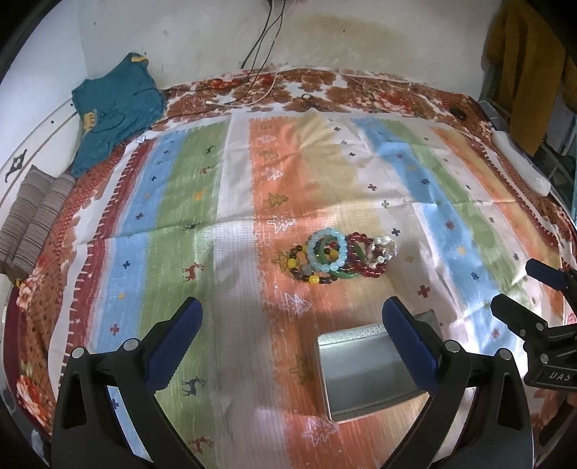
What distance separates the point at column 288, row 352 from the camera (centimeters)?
24.0 centimeters, roughly.
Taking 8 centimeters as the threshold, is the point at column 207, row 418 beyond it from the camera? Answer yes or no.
Yes
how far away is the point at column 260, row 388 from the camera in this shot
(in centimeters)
Maybe 20.7 centimeters.
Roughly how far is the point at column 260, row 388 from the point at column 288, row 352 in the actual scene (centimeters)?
About 5.7 centimeters.
